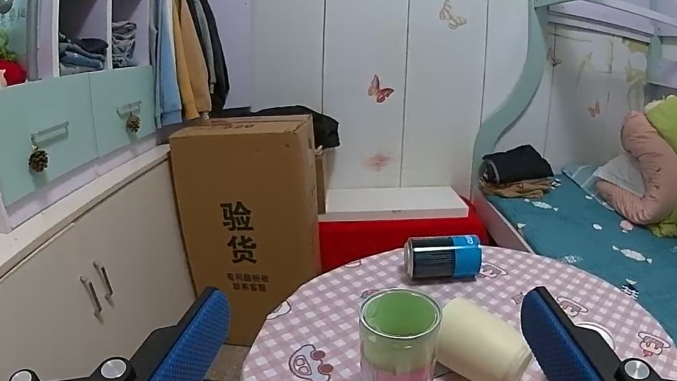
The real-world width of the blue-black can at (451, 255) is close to 64 millimetres.
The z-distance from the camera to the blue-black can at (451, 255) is 549 millimetres.
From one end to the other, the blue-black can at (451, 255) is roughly 119 millimetres.
